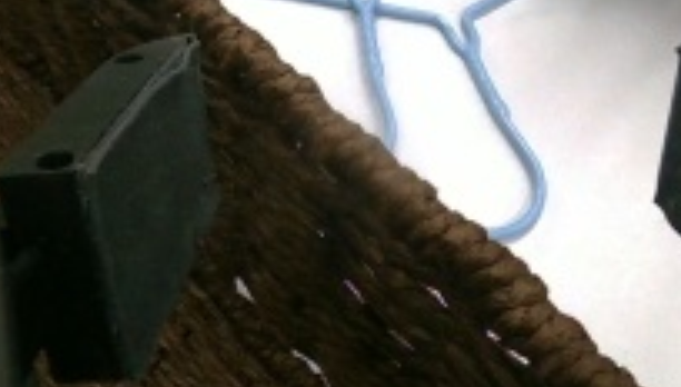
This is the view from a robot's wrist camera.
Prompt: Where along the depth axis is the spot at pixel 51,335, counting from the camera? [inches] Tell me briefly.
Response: Seen from the camera, the spot at pixel 51,335 lies at a depth of 3.4 in.

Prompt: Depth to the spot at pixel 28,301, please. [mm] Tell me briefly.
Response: The spot at pixel 28,301 sits 81 mm from the camera.

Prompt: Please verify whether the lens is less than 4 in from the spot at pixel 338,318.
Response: No

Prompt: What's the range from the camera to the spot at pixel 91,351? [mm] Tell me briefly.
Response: The camera sees the spot at pixel 91,351 at a depth of 87 mm.

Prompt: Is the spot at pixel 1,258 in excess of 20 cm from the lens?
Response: No

